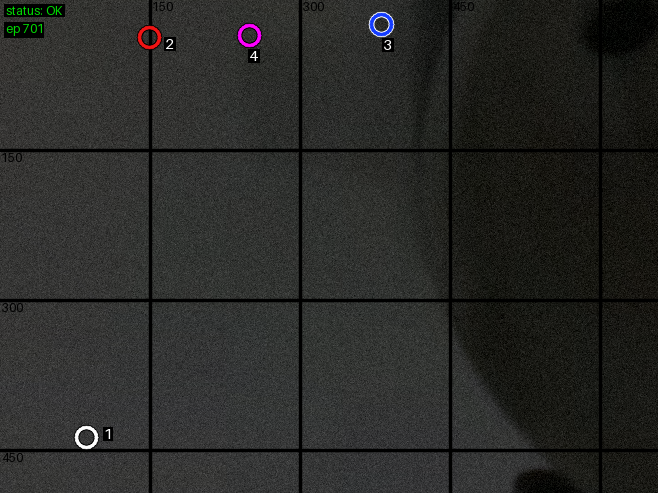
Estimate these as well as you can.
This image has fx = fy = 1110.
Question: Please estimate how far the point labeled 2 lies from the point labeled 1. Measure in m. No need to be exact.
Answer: It's about 0.11 metres.

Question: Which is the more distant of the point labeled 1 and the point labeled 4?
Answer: I'd go with the point labeled 1.

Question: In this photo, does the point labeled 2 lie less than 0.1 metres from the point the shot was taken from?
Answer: No.

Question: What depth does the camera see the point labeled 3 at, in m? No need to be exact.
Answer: Somewhere near 0.19 metres.

